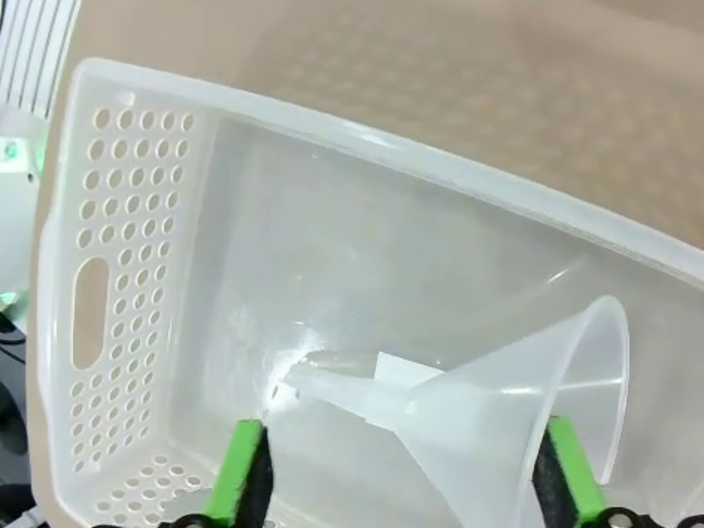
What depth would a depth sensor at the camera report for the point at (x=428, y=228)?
20.6 cm
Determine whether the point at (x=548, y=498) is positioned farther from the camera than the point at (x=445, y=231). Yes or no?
No
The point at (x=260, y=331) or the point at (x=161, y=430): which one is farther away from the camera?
The point at (x=161, y=430)
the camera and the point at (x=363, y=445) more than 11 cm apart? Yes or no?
Yes
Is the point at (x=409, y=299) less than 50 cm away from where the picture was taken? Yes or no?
Yes
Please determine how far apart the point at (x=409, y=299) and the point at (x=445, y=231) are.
3.1 cm
